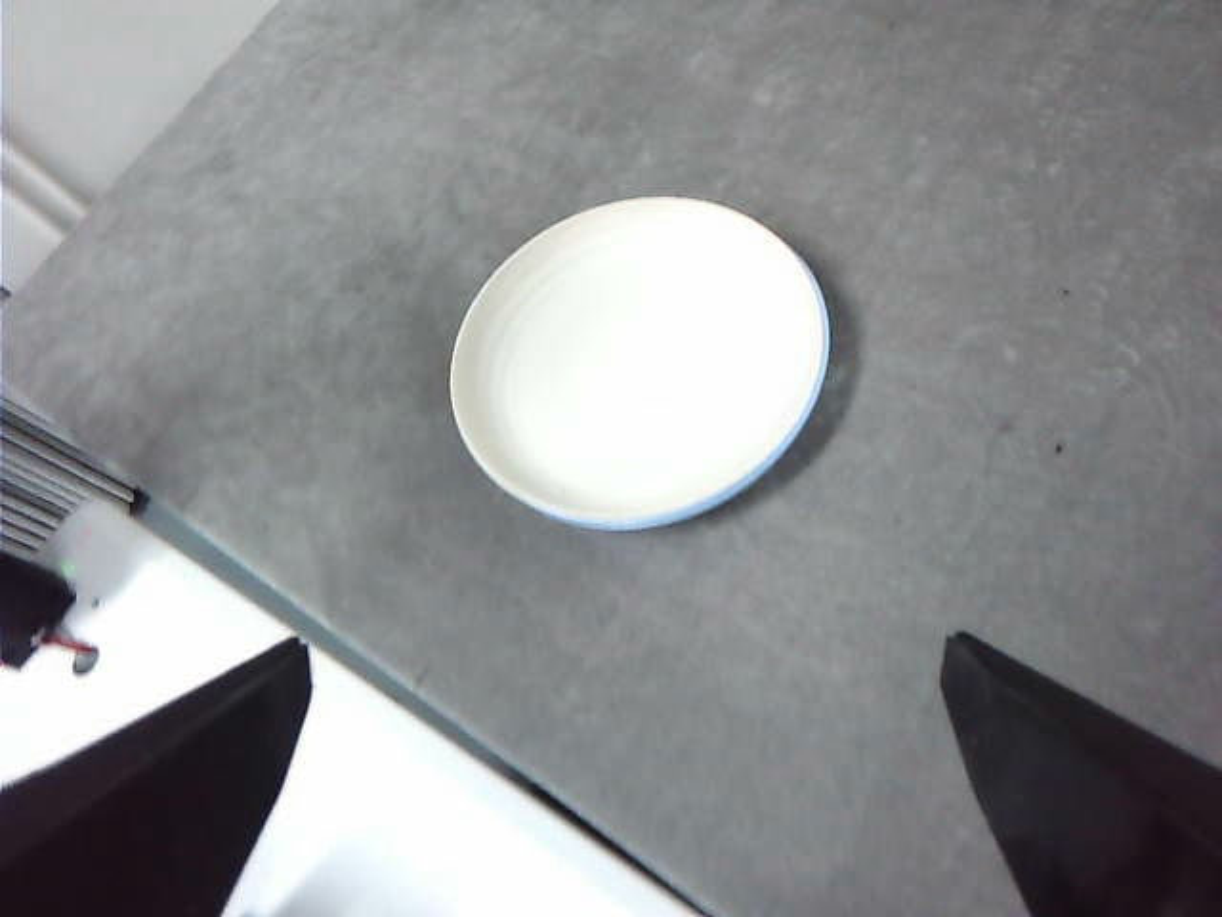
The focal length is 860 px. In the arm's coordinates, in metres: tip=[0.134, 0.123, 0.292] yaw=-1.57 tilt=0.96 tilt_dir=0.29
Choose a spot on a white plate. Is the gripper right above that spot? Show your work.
White plate: at (638, 363)
Where the gripper would land: (873, 860)
Gap right in the picture ≈ -0.091 m
Gap up in the picture ≈ 0.249 m
Picture right, in the arm's axes = (cos(yaw), sin(yaw)) = (cos(-1.57), sin(-1.57)) = (0.001, -1.000)
Picture up, in the arm's axes = (-sin(yaw), cos(yaw)) = (1.000, 0.001)
Move = gap right * picture right + gap up * picture up = -0.091 * (0.001, -1.000) + 0.249 * (1.000, 0.001) = (0.249, 0.091) m
Goal = tip + move = (0.134, 0.123) + (0.249, 0.091) = (0.383, 0.214) m
Length of the move = sqrt(0.249^2 + 0.091^2) = 0.265 m
Lined up (within 0.02 m)? 0.265 >= 0.02, so no
